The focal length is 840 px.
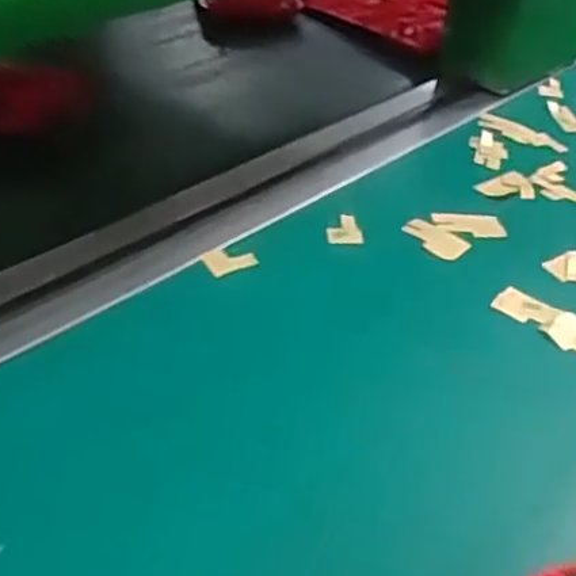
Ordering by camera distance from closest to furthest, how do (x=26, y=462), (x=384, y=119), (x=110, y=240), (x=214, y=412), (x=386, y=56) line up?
(x=26, y=462)
(x=214, y=412)
(x=110, y=240)
(x=384, y=119)
(x=386, y=56)

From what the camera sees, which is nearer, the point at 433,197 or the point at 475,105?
the point at 433,197

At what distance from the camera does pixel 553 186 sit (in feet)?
1.229

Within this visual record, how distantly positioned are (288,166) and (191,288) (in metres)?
0.092

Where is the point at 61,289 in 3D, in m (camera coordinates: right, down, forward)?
(-0.078, 0.000, 0.290)

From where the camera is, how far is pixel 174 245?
1.033ft

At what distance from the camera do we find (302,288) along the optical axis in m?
0.311

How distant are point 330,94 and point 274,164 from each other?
150 mm

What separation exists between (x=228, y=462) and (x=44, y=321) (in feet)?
0.254

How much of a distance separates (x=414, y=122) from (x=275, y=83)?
0.385 feet

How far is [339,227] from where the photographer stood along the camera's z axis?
1.098 ft

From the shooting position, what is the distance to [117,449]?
24.4cm

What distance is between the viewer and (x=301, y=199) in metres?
0.351

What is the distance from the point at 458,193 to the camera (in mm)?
365

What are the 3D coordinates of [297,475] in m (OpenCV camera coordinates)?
(0.003, 0.060, 0.269)

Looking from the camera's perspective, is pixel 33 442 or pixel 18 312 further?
pixel 18 312

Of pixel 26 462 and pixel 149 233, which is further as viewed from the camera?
pixel 149 233

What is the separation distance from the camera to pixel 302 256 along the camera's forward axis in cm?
31.8

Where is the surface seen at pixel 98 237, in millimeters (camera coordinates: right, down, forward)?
(-70, -19, 312)

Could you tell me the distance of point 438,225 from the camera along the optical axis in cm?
34.0

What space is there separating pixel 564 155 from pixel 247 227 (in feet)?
0.543

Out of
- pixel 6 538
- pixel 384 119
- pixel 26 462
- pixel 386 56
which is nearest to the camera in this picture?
pixel 6 538

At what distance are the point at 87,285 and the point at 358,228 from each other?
4.30 inches
